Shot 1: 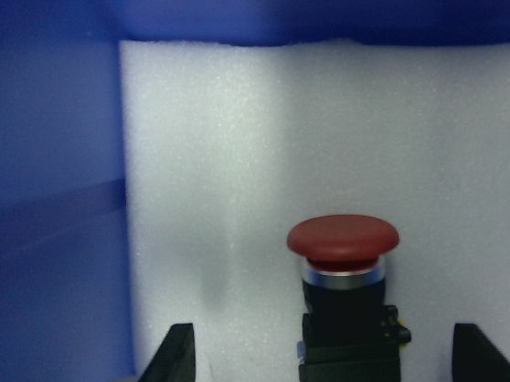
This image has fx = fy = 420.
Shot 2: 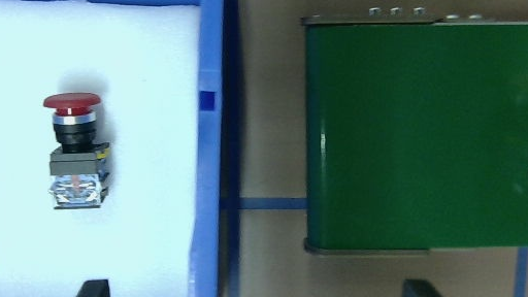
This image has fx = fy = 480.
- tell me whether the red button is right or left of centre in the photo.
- left
